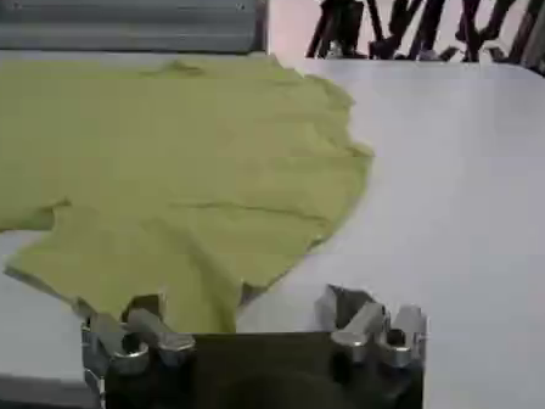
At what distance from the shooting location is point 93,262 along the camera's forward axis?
0.23 metres

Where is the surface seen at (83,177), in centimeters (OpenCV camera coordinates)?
(-15.7, -2.3, 31.6)

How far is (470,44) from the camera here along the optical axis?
4.111 feet

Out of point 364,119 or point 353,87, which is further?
point 353,87

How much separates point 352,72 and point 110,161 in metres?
0.39

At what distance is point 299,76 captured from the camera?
0.55 meters

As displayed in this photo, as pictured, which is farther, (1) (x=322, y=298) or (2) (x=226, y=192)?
(2) (x=226, y=192)

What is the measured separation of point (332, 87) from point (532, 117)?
0.748ft

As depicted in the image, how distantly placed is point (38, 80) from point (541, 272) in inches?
22.83

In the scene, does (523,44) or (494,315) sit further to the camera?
(523,44)

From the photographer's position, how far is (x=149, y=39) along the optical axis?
103.6 cm

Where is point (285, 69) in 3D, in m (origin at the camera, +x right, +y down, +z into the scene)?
(0.017, -0.192, 0.573)

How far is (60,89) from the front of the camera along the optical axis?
48.3 centimetres

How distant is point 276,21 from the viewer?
133.9cm

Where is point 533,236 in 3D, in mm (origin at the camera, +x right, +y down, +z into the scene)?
(182, 23, 291)

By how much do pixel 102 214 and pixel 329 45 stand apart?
1.01 m

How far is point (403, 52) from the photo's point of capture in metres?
1.21

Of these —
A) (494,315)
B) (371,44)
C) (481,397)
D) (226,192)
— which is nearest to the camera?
(481,397)

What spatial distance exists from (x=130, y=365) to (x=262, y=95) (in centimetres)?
40.8

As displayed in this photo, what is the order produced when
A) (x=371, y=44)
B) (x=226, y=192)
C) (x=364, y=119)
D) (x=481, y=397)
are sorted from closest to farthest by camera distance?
(x=481, y=397) → (x=226, y=192) → (x=364, y=119) → (x=371, y=44)

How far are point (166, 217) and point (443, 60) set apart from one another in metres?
1.27

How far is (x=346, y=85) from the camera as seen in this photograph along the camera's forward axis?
0.54 metres

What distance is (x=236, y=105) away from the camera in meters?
0.46
